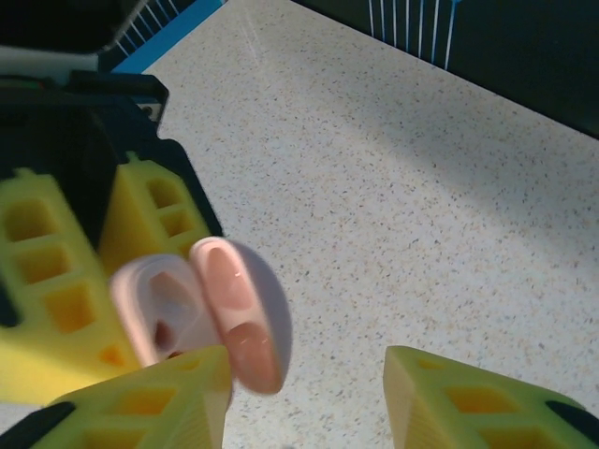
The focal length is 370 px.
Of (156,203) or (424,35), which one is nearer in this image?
(156,203)

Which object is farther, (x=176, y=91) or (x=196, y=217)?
(x=176, y=91)

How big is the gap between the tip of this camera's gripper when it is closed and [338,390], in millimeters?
228

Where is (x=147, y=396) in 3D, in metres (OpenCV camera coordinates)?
(-0.030, 0.033, 0.072)

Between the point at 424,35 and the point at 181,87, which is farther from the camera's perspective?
the point at 181,87

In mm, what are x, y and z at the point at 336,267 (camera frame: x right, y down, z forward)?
(33, 37, 342)

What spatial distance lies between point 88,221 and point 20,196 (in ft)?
0.113

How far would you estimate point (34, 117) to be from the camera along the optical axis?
0.100 metres

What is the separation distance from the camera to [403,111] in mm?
396

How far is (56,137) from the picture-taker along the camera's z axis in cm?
10.6

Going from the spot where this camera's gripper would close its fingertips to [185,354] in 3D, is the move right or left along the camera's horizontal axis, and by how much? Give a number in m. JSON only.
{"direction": "left", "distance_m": 0.028}

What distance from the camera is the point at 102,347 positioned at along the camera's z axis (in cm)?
8.6

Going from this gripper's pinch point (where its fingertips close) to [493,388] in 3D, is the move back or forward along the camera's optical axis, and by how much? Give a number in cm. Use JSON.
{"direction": "back", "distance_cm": 2.4}

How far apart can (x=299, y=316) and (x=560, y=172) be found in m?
0.266

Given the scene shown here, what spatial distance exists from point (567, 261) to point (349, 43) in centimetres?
34.8

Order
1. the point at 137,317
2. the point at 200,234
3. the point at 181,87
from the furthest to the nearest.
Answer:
1. the point at 181,87
2. the point at 200,234
3. the point at 137,317

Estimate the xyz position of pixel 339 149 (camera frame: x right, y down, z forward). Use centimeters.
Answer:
(4.2, -8.6, 39.8)

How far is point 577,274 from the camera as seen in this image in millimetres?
285

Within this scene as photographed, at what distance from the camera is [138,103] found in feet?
0.428

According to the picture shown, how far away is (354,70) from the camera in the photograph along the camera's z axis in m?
0.441

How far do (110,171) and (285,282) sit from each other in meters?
0.252

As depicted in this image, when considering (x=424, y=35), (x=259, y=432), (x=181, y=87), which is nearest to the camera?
(x=259, y=432)

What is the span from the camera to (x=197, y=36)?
56.0 centimetres

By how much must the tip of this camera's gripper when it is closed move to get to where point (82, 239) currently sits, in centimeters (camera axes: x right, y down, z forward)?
(-5.7, -3.2, 0.0)

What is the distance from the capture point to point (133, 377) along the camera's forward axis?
7.3cm

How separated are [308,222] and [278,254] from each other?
0.045m

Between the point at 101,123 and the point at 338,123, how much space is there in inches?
13.05
